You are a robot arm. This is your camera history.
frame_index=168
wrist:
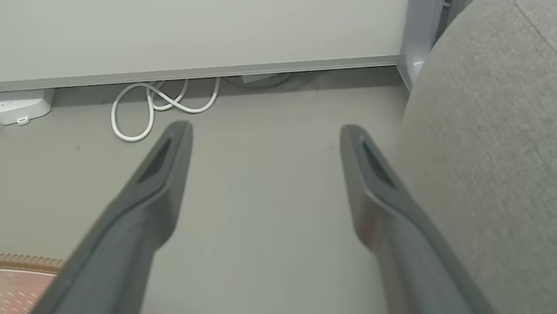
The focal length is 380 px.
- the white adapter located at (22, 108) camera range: 67 cm
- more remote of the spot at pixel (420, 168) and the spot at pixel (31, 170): the spot at pixel (31, 170)
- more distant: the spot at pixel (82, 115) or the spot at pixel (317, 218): the spot at pixel (82, 115)
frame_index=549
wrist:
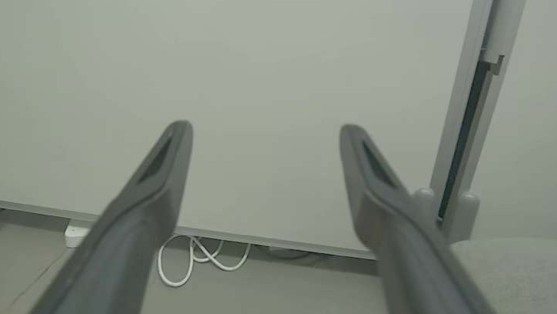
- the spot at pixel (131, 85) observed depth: 69 cm
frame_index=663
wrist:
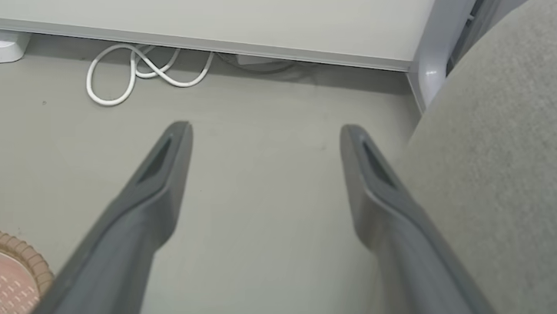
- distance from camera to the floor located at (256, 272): 42 cm
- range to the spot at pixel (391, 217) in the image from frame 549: 8 cm
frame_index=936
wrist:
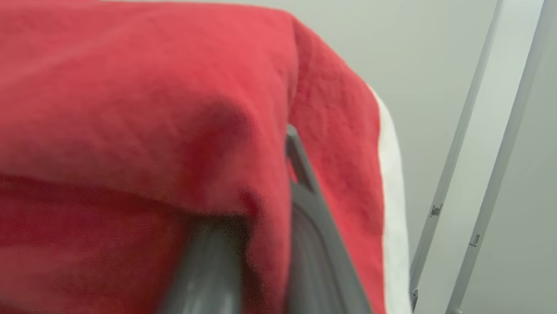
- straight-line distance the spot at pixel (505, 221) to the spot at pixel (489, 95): 39 cm
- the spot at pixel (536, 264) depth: 85 cm
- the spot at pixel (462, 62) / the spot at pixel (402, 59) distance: 28 cm
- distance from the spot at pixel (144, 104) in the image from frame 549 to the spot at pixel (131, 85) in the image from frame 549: 4 cm
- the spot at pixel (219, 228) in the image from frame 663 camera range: 45 cm
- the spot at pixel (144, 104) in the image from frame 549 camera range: 70 cm
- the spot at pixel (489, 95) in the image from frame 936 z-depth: 108 cm
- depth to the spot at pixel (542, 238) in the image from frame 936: 85 cm
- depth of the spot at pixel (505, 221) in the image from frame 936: 90 cm
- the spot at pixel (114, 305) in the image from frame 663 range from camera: 6 cm
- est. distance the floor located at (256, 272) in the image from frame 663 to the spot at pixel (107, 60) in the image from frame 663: 45 cm
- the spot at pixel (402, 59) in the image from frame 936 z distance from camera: 86 cm
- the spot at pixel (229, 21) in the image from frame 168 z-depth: 55 cm
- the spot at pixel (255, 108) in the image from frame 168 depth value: 66 cm
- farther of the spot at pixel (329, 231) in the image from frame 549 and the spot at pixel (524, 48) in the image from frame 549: the spot at pixel (329, 231) in the image from frame 549
